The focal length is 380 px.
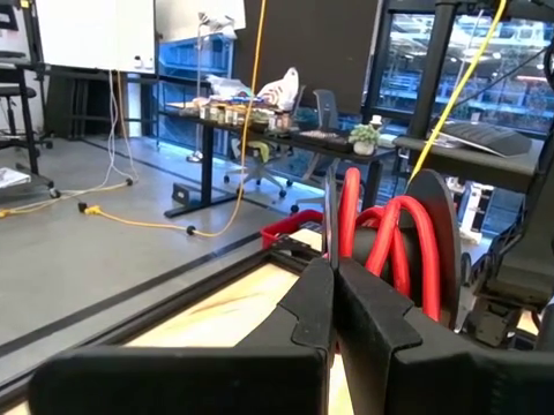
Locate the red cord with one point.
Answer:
(428, 256)

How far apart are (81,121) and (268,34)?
2674mm

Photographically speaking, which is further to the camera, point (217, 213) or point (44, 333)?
point (217, 213)

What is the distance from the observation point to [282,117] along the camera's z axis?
237.7cm

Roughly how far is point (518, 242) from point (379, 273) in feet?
1.35

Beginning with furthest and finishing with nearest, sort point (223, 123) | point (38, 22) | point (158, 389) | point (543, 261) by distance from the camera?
1. point (38, 22)
2. point (223, 123)
3. point (543, 261)
4. point (158, 389)

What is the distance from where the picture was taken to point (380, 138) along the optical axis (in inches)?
76.30

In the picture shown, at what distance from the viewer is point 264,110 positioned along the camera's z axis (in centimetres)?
232.9

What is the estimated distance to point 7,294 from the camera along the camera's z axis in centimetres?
187.0

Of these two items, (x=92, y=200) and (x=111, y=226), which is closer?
(x=111, y=226)

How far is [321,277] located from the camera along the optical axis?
87 mm

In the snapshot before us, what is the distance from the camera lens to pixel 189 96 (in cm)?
472.3

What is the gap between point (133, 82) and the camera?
4.92 meters

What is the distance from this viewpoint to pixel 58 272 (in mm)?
2087

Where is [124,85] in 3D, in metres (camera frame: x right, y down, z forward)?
(-1.960, -1.566, 4.874)

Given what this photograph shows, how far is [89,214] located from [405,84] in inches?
110.55

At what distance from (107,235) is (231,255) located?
85.9 centimetres

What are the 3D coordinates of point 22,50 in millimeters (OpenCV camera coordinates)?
(-2007, -1245, 3013)
